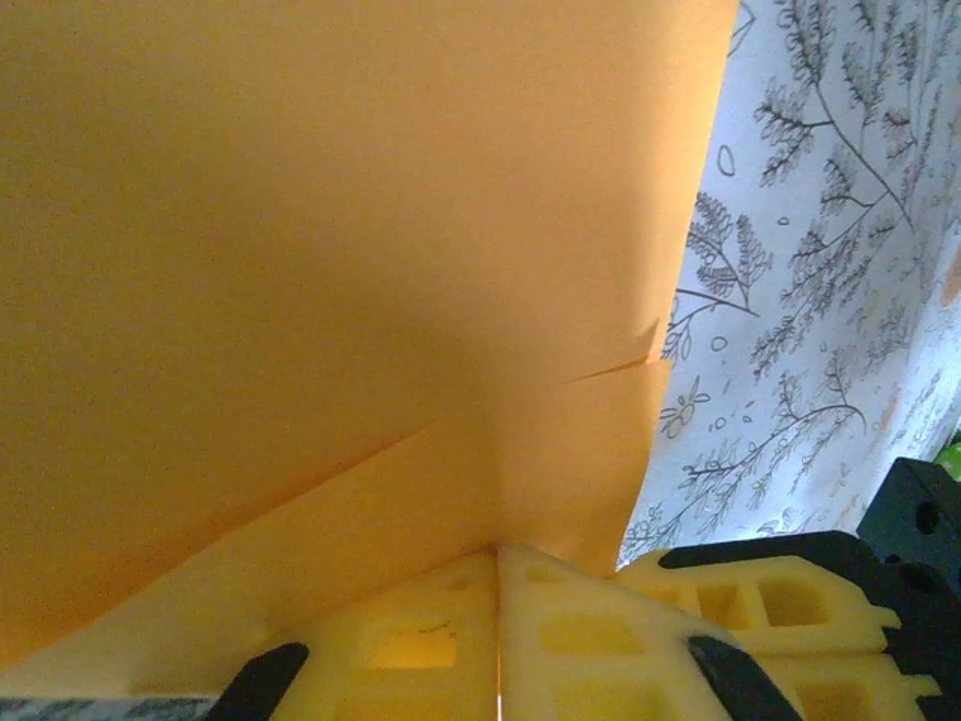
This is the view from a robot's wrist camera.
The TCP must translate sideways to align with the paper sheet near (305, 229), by 18 mm left.
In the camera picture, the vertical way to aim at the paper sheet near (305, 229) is up.
